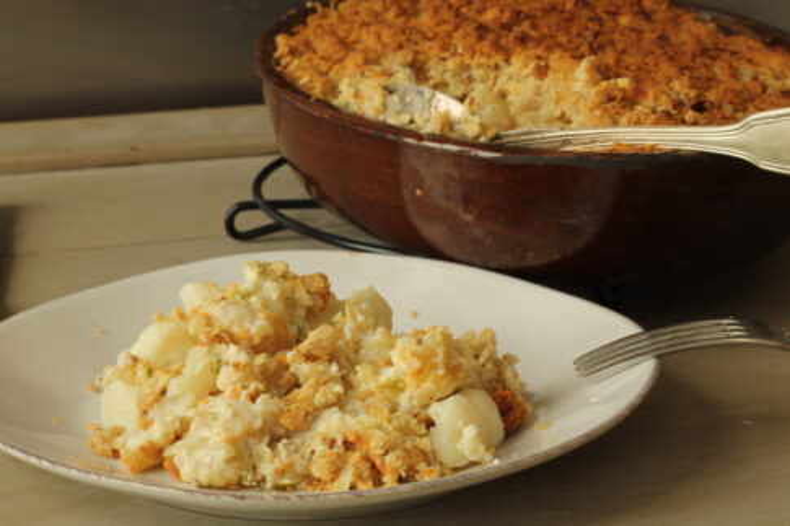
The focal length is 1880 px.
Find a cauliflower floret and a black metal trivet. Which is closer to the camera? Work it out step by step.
Cauliflower floret: pixel (465, 427), depth ~ 60.8 cm
Black metal trivet: pixel (352, 245), depth ~ 82.9 cm
Depths: 60.8 < 82.9
Closer: cauliflower floret
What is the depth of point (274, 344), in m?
0.646
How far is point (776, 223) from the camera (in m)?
0.743
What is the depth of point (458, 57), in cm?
82.8
